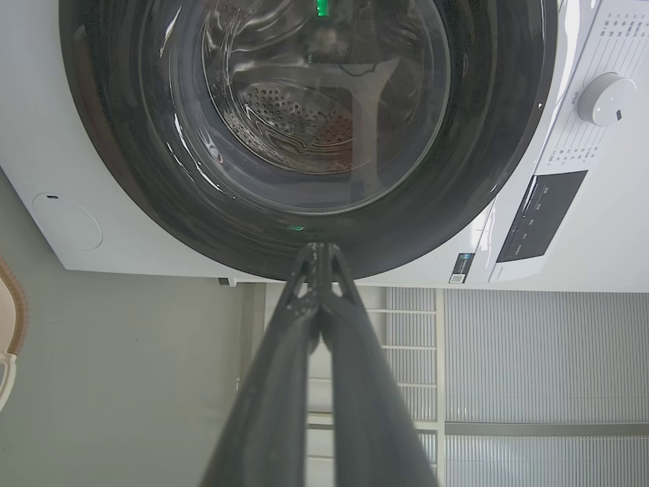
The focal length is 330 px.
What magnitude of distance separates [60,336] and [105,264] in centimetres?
18.4

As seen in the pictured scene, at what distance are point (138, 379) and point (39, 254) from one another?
44.2 centimetres

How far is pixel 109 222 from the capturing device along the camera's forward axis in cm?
51.6

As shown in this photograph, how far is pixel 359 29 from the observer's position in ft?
1.21

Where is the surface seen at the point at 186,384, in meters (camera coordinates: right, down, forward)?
(-0.465, 0.474, 1.120)

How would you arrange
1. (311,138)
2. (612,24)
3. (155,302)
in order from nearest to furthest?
(612,24) < (311,138) < (155,302)

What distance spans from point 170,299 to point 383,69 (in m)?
0.91

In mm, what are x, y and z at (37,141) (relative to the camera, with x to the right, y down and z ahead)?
(-397, -141, 440)

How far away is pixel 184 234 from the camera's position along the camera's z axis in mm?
450

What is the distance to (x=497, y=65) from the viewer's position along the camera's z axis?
32.0 centimetres

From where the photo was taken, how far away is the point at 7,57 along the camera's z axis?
374mm

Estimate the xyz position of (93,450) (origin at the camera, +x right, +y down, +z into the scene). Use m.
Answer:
(-0.493, 0.444, 0.696)

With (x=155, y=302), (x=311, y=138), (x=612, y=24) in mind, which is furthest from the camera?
(x=155, y=302)

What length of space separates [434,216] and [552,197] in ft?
0.57

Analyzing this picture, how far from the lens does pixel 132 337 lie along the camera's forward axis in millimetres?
837

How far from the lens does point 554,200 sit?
1.467 ft

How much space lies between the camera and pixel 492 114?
347mm

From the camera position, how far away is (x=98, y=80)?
34.7cm

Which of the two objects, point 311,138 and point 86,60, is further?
point 311,138

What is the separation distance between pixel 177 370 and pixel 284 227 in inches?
33.05

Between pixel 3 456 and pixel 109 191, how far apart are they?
452 millimetres

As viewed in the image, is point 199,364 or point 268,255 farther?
point 199,364

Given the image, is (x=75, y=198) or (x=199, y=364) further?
(x=199, y=364)
